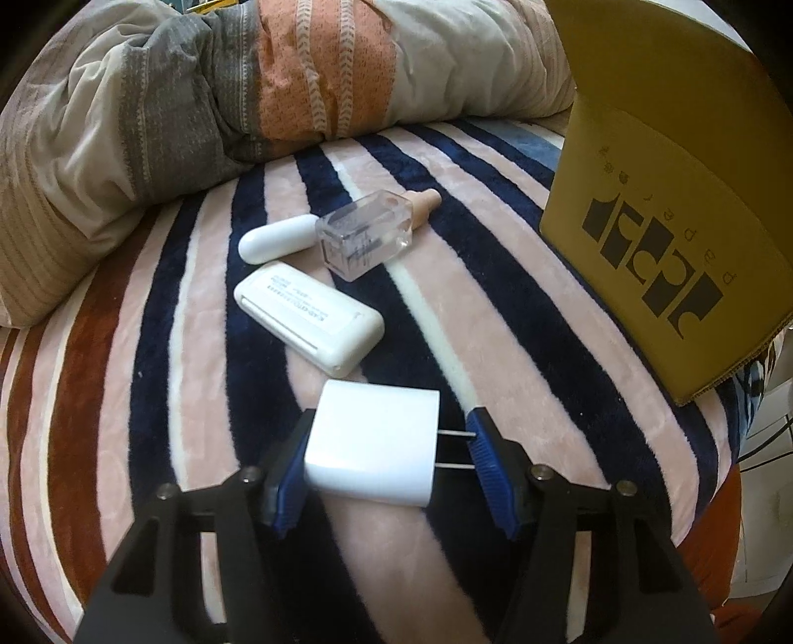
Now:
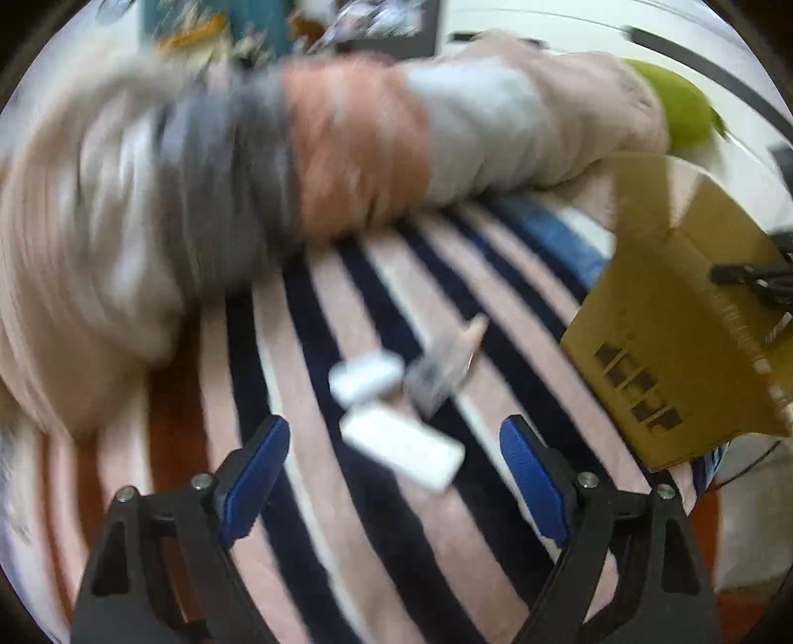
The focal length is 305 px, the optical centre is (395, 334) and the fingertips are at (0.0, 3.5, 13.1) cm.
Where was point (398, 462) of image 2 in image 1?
[287, 327]
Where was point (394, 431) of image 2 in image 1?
[292, 286]
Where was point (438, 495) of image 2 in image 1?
[333, 373]
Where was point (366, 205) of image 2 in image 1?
[325, 107]
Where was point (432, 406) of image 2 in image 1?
[352, 268]
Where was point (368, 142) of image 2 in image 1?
[329, 43]
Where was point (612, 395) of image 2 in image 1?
[614, 281]
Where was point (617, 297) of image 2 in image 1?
[595, 131]
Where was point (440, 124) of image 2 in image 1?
[403, 28]
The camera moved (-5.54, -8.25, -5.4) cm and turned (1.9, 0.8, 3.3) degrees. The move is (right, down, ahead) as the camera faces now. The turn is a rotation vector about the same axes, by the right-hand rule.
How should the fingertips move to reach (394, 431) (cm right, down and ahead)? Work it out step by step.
Match in image 1: (292, 286)
Lens distortion: small
Corrected for the turn = (292, 286) rotated by (-1.9, -0.8, -3.3) degrees = (285, 302)
Parallax in y = 302 - 431 = -129 px
Pixels from centre = 302 - 334 = -32 px
Depth = (focal length × move down - pixels from centre × move ahead) / parallax = (305 × (-8.25) - (-32) × (-5.4)) / (-129) = (-2516.25 - 172.8) / (-129) = -2689.05 / (-129) = 20.8 cm
Right of the camera ≈ -0.1 cm
Down from the camera ≈ 6.9 cm
Offset = (right, down, depth) - fingertips = (-0.1, 6.9, 20.8) - (0.0, 3.5, 13.1) = (-0.1, 3.4, 7.7) cm
If I closed now, would that point be between the fingertips? no
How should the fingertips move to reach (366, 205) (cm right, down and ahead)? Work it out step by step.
Match in image 1: (325, 107)
Lens distortion: too large to triangulate
Depth by eye ≈ 29.8 cm
Right of the camera ≈ -3.0 cm
Down from the camera ≈ -13.5 cm
Offset = (right, down, depth) - fingertips = (-3.0, -13.5, 29.8) - (0.0, 3.5, 13.1) = (-3.0, -17.0, 16.7) cm
If I closed now, would that point be between the fingertips? no
